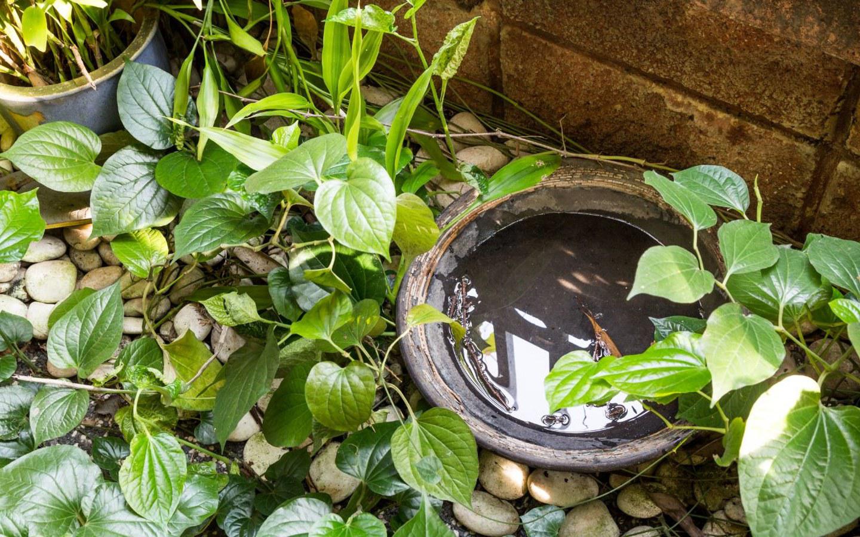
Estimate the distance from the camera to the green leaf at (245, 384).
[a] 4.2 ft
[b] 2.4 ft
a
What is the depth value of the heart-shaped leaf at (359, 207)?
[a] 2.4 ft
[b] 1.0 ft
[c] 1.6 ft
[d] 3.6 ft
d
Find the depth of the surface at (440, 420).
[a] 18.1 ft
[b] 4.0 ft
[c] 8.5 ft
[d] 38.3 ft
b
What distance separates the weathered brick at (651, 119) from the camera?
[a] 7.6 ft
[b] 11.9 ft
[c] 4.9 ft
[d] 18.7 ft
c
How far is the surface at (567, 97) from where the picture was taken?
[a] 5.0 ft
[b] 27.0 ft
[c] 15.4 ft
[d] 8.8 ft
a
